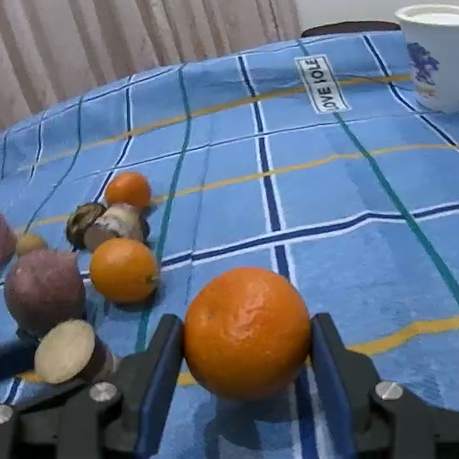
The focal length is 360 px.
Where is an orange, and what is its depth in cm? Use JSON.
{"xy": [246, 338], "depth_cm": 10.1}
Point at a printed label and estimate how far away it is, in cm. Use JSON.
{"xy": [317, 76], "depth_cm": 36.4}
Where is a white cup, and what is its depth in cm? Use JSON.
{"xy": [457, 76], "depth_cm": 26.2}
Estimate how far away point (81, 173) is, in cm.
36.6
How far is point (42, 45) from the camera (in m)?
1.045
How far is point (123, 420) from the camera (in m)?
0.070
